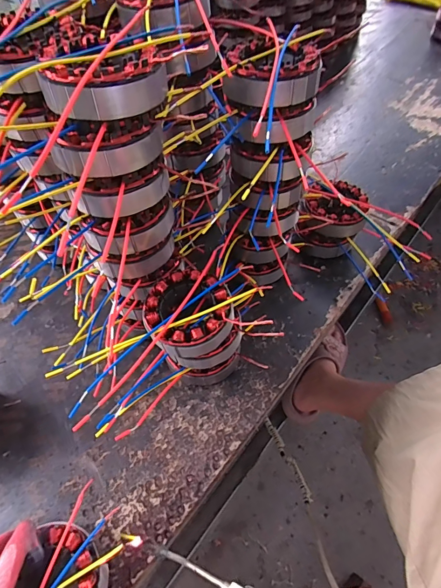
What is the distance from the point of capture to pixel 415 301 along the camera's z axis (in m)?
1.090

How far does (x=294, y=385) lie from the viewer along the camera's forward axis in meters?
0.762

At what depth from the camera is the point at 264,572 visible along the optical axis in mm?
747

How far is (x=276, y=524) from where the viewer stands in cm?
79.7

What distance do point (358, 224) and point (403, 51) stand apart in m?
0.777

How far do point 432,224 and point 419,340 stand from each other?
0.457 meters

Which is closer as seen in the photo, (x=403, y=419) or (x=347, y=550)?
(x=403, y=419)

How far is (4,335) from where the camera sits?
470mm

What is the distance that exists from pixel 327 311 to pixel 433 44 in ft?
3.059

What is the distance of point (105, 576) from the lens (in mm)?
297

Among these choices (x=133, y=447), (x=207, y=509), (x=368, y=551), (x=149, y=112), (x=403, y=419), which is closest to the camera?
(x=149, y=112)

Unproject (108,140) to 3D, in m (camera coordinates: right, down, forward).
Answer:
(-0.079, -0.109, 0.254)

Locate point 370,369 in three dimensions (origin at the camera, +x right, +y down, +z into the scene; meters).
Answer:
(0.407, 0.206, 0.979)

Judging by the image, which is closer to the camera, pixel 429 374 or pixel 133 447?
pixel 133 447

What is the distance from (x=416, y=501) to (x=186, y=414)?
31.3 centimetres

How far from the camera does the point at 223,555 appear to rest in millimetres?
764

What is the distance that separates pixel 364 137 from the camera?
0.703 m

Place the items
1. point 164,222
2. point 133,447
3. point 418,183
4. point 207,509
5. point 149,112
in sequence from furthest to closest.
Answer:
point 207,509 > point 418,183 > point 133,447 > point 164,222 > point 149,112

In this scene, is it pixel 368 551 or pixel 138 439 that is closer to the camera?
pixel 138 439

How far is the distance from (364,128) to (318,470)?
0.762 meters

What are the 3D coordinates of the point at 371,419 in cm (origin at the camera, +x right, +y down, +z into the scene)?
(24.6, 20.4, 58.6)

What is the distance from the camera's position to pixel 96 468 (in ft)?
1.205

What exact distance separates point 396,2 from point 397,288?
34.80 inches
